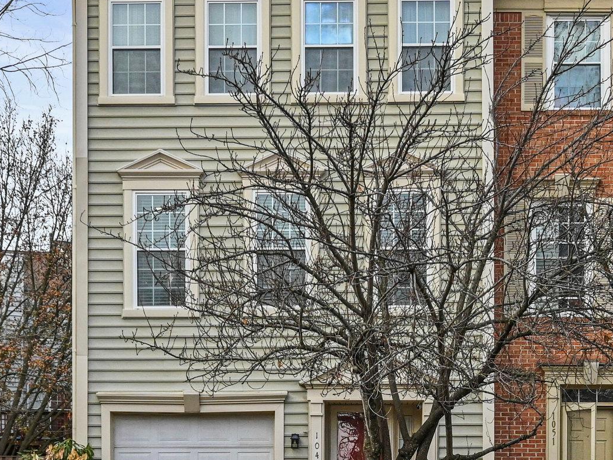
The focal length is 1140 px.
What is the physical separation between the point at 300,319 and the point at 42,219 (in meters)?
15.7

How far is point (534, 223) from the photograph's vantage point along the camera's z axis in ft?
38.0

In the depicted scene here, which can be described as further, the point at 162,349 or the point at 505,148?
the point at 505,148

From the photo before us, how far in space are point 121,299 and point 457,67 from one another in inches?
234

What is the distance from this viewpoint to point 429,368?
1120 centimetres

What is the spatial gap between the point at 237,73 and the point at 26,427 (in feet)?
42.7

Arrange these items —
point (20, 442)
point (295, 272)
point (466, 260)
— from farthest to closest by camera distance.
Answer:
point (20, 442), point (295, 272), point (466, 260)

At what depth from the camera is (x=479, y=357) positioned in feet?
41.9

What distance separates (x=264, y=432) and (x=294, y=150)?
5107mm

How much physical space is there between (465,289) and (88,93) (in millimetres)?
7507

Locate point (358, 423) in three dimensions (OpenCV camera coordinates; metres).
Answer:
(0.76, 2.84, 16.55)

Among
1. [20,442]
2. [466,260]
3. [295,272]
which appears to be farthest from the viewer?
[20,442]

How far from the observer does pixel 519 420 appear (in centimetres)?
1617

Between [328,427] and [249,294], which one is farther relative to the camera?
[328,427]

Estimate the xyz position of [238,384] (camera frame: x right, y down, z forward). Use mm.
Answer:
(-971, 2215, 16259)

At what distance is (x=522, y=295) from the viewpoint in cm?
1279

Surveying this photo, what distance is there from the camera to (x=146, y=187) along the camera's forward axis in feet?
54.2

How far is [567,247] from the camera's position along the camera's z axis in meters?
13.4

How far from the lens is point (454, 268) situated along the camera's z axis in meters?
10.9

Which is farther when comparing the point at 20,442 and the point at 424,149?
the point at 20,442

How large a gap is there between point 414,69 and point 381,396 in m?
5.47

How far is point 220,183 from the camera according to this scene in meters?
15.5

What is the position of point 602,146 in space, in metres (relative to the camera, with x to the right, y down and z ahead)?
(4.16, -1.17, 15.90)
